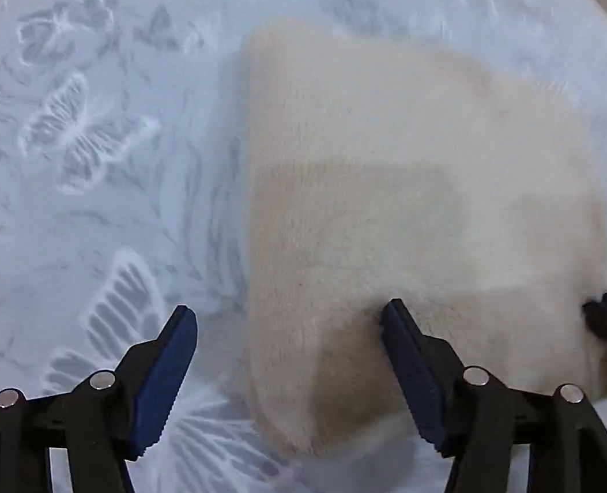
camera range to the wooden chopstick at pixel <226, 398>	No wooden chopstick visible.
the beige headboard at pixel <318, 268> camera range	Not in frame.
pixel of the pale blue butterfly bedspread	<56, 164>
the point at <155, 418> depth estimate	77mm.
